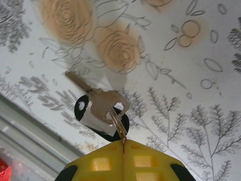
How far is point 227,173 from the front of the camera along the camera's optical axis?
0.107 m

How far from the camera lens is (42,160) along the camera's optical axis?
0.639 feet

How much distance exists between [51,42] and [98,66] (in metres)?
0.040

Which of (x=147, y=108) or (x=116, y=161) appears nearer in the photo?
(x=116, y=161)

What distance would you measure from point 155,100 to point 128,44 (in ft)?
0.134

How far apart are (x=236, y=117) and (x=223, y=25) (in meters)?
0.053

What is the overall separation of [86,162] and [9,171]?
0.789 ft

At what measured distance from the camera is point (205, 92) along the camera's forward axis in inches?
3.46

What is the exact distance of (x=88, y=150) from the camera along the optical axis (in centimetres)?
15.0

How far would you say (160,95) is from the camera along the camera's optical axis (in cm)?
9.8

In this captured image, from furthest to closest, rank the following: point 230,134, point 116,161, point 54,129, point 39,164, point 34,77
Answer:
point 39,164
point 54,129
point 34,77
point 230,134
point 116,161

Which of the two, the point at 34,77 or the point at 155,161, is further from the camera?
the point at 34,77

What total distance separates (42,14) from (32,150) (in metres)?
0.171

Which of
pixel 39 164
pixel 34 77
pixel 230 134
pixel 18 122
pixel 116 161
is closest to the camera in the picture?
pixel 116 161

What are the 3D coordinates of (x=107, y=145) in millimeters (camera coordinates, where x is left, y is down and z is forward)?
(7, 30, 82)

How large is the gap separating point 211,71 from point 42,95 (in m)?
0.134

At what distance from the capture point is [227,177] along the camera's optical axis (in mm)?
108

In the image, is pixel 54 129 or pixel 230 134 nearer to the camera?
pixel 230 134

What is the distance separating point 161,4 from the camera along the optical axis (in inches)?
3.00

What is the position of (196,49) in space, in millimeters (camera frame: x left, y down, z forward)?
(-41, -22, 79)

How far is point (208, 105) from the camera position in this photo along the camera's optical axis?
0.297 ft

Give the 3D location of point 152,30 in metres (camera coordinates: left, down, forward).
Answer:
(-0.018, -0.033, 0.083)

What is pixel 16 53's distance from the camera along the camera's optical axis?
12.5 cm
